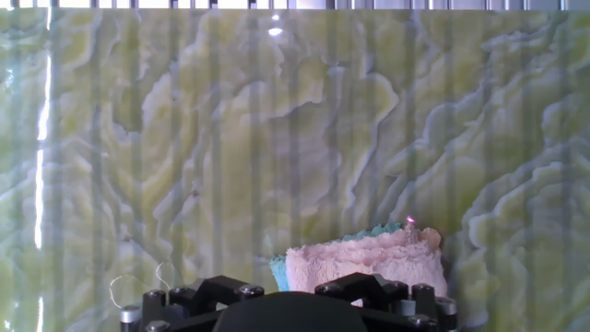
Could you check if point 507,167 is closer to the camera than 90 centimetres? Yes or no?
yes

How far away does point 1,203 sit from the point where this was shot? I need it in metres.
0.415 metres

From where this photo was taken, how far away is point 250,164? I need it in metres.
0.420 metres

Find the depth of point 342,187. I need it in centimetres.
42.3 centimetres

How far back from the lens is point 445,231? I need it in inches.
16.8 inches

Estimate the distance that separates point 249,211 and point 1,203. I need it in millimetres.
246 millimetres

